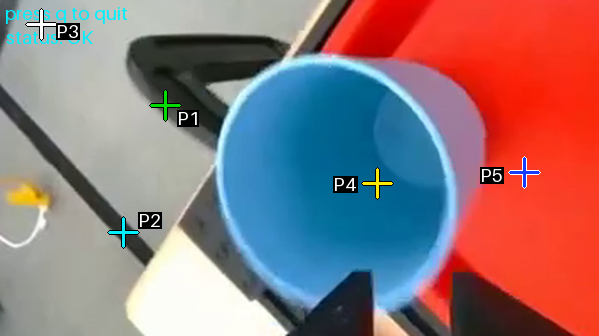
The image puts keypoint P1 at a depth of 275 mm.
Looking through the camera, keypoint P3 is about 1656 mm away.
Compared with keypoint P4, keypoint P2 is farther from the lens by 1428 mm.
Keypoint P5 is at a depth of 232 mm.
